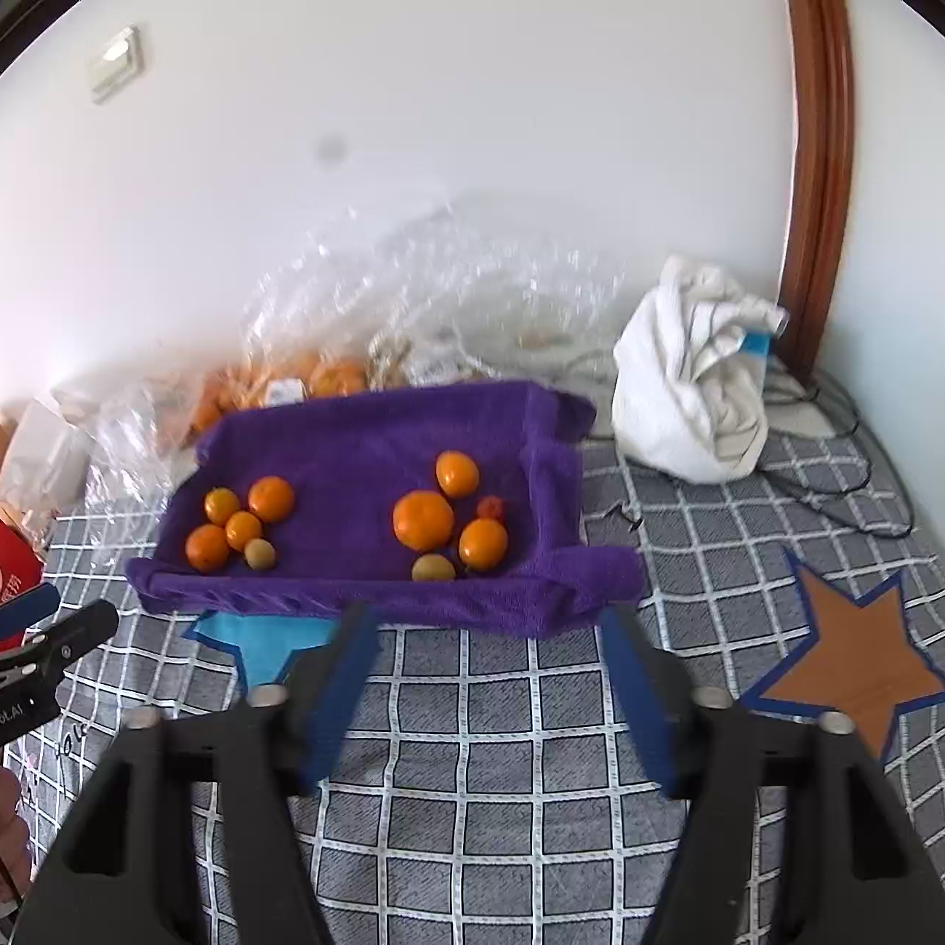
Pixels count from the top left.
Moving the white towel at (688,415) horizontally to reach the purple cloth-lined tray at (349,454): right or left?

Left.

Which 3D move takes the white towel at (688,415) to the orange at (421,516), stated as camera left/right, up/down and forward/back distances?

19.2 cm to the left, 7.3 cm down, 0.2 cm back.

Is the orange at (421,516) narrow enough for fingers limited to a 8.3 cm opening?

Yes.

